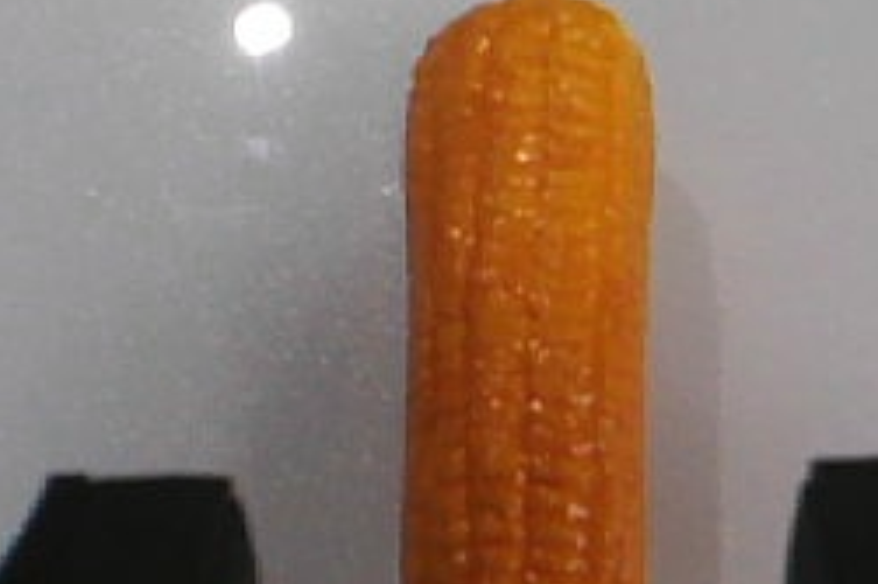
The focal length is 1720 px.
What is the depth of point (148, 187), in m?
0.338
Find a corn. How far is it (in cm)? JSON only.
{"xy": [529, 106], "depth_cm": 28.6}
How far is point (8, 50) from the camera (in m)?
0.354
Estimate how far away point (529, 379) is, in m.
0.269
